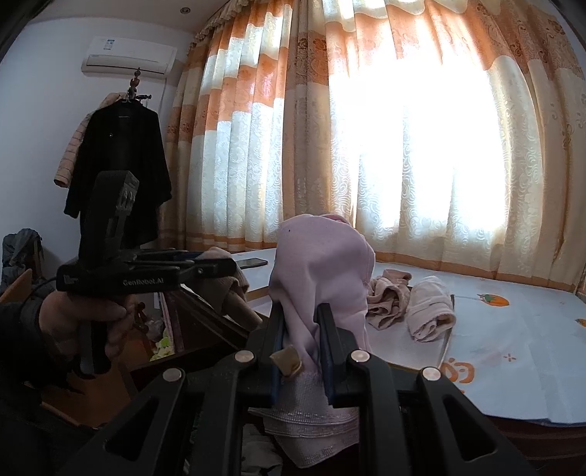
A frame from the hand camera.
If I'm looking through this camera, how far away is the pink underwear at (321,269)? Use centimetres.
11.8
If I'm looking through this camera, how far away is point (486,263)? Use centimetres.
49.2
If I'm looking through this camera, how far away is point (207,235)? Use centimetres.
133.0
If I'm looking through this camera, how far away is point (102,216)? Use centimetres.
14.1
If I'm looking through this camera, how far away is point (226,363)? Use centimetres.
7.2
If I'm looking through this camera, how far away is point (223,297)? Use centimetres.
21.3
